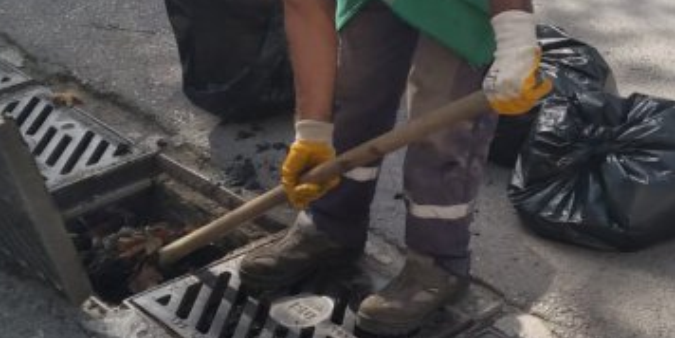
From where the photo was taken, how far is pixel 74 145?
163 inches

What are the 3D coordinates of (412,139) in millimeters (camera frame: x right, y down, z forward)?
(171, -67, 2921)

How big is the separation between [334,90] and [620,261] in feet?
2.97

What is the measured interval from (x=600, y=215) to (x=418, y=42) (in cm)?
74

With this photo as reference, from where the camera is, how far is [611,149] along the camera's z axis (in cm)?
358

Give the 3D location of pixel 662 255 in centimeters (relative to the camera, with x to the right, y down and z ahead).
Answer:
(89, 24, 343)

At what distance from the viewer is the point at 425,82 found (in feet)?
10.00

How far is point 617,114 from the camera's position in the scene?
12.0 feet

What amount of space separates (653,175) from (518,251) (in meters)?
0.43

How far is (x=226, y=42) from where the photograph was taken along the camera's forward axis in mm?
4171

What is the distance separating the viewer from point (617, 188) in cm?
343

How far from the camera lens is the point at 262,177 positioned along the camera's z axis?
3.95 metres

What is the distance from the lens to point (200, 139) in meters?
4.18

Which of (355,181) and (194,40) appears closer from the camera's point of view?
(355,181)

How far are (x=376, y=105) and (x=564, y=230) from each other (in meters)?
0.64

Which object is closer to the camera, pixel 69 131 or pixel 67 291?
pixel 67 291

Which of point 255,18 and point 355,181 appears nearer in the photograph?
point 355,181

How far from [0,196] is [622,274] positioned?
5.20 ft

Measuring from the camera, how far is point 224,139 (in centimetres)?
416

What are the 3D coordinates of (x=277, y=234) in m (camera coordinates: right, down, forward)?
(-0.16, 0.18, 3.65)

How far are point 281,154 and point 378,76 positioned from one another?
0.85 meters
